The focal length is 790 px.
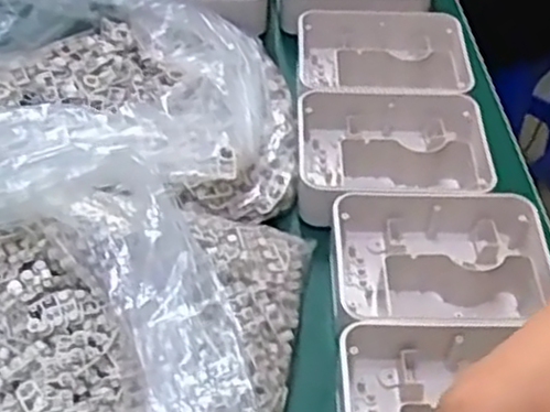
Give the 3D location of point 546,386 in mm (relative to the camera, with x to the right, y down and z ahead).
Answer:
(91, 60, 266)

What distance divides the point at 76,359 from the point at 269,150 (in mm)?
200

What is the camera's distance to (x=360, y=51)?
0.618 metres

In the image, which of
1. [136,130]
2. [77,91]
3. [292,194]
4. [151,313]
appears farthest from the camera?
[77,91]

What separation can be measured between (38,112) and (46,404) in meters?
0.172

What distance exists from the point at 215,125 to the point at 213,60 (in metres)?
0.062

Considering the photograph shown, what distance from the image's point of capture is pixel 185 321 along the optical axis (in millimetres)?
385

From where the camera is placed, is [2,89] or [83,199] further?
[2,89]

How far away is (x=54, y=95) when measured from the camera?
1.941ft

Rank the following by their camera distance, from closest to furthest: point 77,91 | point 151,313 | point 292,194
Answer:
point 151,313 < point 292,194 < point 77,91

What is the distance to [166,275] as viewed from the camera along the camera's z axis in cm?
39.4

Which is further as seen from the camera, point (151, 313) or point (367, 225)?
point (367, 225)

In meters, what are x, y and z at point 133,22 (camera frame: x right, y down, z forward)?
(-0.109, -0.141, 0.609)

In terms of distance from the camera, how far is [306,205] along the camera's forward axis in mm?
519

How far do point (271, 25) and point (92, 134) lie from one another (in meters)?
0.247

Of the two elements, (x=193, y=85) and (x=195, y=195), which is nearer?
(x=195, y=195)

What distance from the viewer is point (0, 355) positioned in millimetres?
427

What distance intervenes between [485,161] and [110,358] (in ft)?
0.918

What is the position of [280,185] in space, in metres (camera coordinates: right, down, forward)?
(0.004, -0.013, 0.524)

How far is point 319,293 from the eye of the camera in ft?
1.647

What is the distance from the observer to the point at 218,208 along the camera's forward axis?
502 mm

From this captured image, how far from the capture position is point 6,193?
1.291ft

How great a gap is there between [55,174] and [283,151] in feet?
0.593
